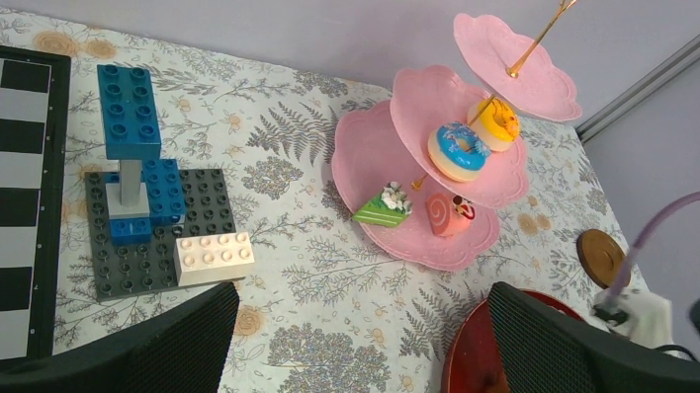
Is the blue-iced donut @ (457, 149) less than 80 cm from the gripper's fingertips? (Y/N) Y.
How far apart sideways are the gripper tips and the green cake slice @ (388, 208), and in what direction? Roughly 2.2 cm to the right.
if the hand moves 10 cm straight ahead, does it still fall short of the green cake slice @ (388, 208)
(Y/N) Y.
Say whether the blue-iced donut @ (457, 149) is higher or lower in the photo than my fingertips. The blue-iced donut @ (457, 149) is higher in the photo.
